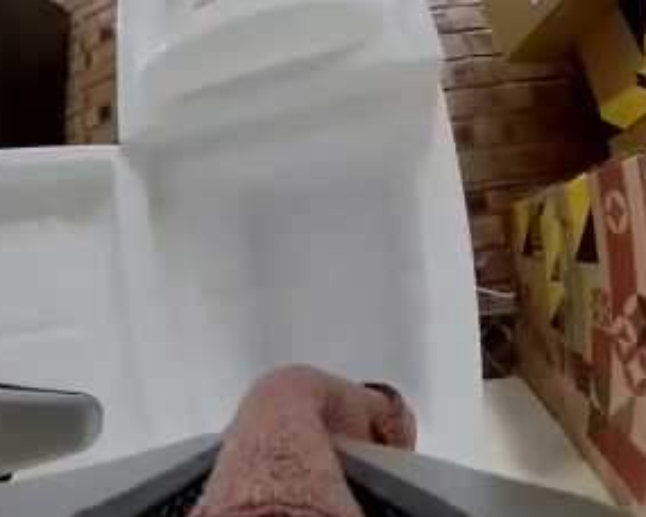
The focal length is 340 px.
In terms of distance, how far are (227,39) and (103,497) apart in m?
0.29

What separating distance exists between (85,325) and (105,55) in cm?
78.0

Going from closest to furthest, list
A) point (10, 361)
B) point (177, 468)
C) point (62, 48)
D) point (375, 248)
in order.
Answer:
point (177, 468)
point (10, 361)
point (375, 248)
point (62, 48)

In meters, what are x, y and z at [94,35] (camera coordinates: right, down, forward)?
(-0.597, -0.603, 0.689)

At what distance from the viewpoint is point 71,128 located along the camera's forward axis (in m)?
0.72

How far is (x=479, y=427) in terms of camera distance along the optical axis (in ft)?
0.94

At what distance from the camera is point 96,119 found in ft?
2.32

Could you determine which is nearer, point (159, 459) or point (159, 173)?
point (159, 459)

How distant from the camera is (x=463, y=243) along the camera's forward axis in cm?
28.0

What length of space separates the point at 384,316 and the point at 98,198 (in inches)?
14.46

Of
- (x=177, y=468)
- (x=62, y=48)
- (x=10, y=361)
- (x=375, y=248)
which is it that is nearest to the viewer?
(x=177, y=468)

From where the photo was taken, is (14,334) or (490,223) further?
(490,223)

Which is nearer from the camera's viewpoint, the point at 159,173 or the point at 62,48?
the point at 159,173

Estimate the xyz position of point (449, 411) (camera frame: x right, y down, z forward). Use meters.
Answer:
(0.116, 0.137, 0.291)

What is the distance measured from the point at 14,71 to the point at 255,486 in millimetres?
1004

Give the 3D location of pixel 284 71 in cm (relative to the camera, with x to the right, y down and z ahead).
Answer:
(-2.8, -14.9, 25.0)

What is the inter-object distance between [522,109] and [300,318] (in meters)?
0.57

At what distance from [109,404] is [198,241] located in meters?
0.20

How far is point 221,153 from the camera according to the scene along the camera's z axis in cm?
31.1

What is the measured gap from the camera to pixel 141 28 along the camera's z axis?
28.6cm

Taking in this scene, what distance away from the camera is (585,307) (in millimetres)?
331

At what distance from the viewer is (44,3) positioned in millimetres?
604

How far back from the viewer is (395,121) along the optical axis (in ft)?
0.97
